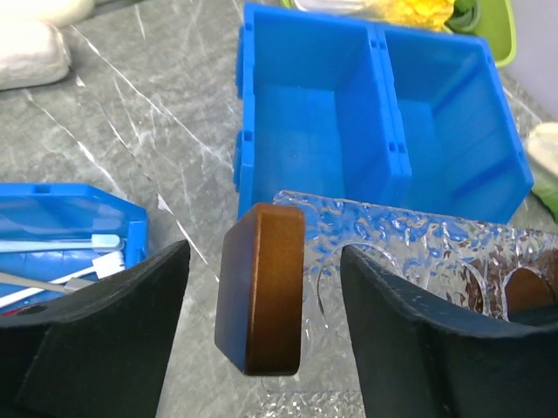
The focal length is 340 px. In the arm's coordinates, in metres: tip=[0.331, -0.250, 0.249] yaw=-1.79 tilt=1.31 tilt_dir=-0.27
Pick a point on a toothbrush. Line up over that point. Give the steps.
Toothbrush: pixel (103, 243)
Spot straight below the gripper: (264, 251)
Offset right in the picture ≈ -0.132 m
Offset up in the picture ≈ 0.062 m
Picture right, in the arm's axes = (cos(yaw), sin(yaw)) = (cos(-1.79), sin(-1.79)) = (-0.217, -0.976)
Picture up, in the arm's axes = (-sin(yaw), cos(yaw)) = (0.976, -0.217)
Move = offset right × picture right + offset up × picture up = -0.132 × (-0.217, -0.976) + 0.062 × (0.976, -0.217) = (0.089, 0.115) m
New position = tip + move = (0.331, -0.250) + (0.089, 0.115) = (0.420, -0.135) m
Length of the move = √(0.089² + 0.115²) = 0.145 m
Lined up already (within 0.02 m)? 0.145 ≥ 0.02, so no
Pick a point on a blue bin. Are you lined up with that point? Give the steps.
Blue bin: pixel (380, 113)
Spot straight below the gripper: (264, 251)
Offset right in the picture ≈ 0.134 m
Offset up in the picture ≈ 0.192 m
Picture right, in the arm's axes = (cos(yaw), sin(yaw)) = (cos(-1.79), sin(-1.79)) = (-0.217, -0.976)
Picture up, in the arm's axes = (-sin(yaw), cos(yaw)) = (0.976, -0.217)
Move = offset right × picture right + offset up × picture up = 0.134 × (-0.217, -0.976) + 0.192 × (0.976, -0.217) = (0.158, -0.172) m
New position = tip + move = (0.331, -0.250) + (0.158, -0.172) = (0.489, -0.422) m
Length of the move = √(0.158² + (-0.172)²) = 0.234 m
Lined up (within 0.02 m)? 0.234 ≥ 0.02, so no
